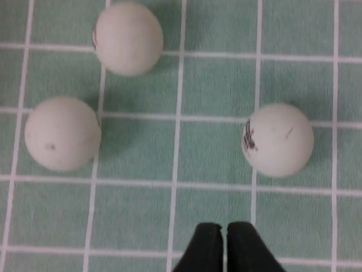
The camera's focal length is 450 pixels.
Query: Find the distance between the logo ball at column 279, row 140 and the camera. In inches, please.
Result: 9.6 in.
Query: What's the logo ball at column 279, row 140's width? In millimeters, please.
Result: 40 mm.
